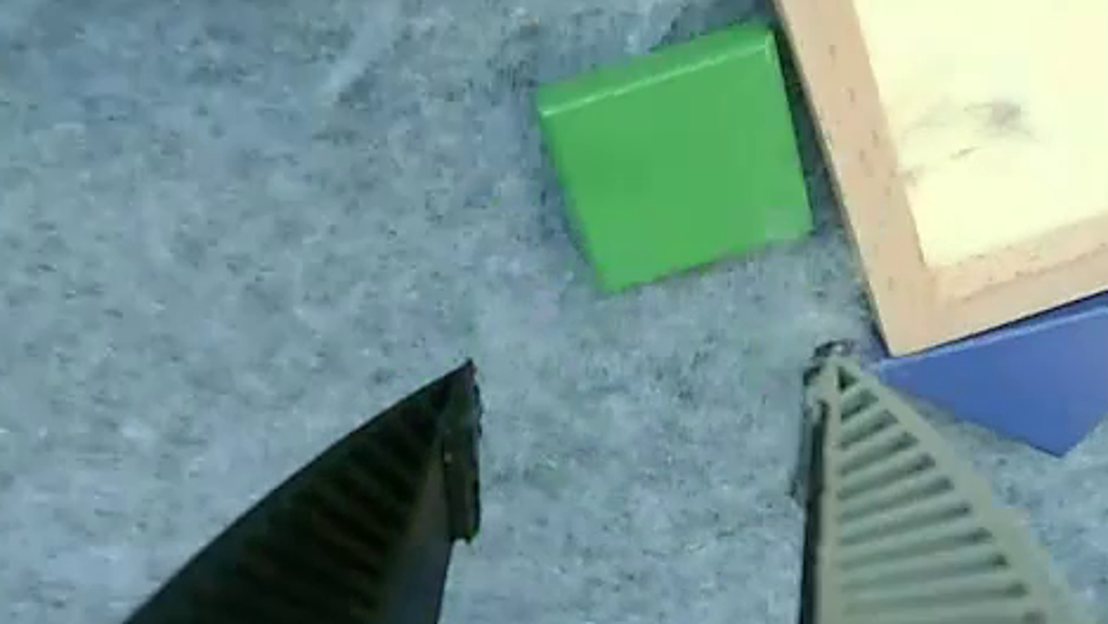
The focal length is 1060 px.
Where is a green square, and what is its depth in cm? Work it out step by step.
Position in the image: (679, 157)
Endpoints: (560, 192), (791, 123)
Span in the image = sqrt((791 - 560)^2 + (192 - 123)^2) = 241 px
Real span ≈ 3.5 cm
Depth = focal length * real span / span in the image = 1060 * 3.5 / 241 = 15.4 cm
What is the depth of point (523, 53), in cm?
15.5
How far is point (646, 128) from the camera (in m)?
0.153
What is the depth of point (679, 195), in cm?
15.9
